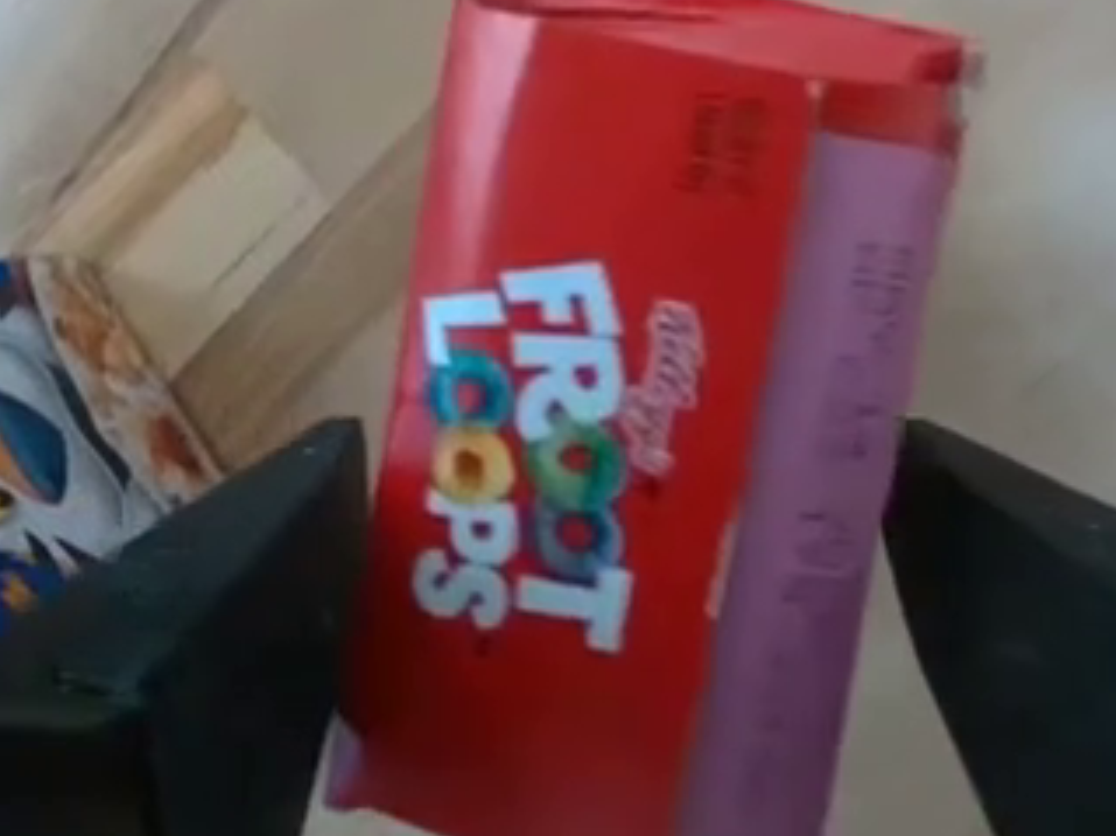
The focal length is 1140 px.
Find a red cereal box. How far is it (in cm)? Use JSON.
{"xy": [697, 124], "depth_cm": 8.0}
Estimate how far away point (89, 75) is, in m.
0.23
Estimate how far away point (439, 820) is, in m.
0.09
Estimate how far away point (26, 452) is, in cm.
18.1
